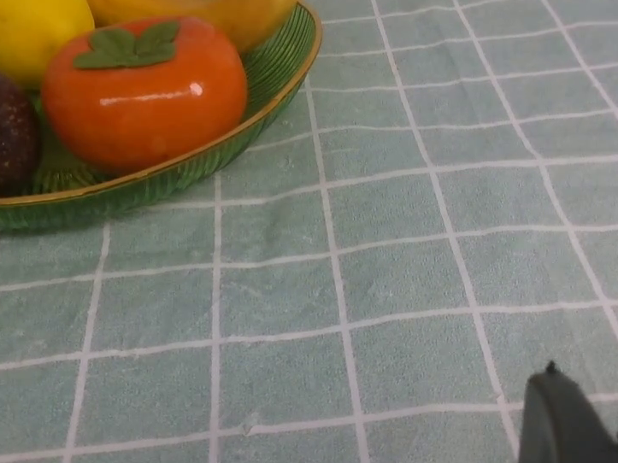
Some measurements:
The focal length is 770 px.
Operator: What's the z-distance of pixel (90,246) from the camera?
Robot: 326 mm
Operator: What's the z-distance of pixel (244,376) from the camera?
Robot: 270 mm
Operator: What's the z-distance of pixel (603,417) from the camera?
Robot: 248 mm
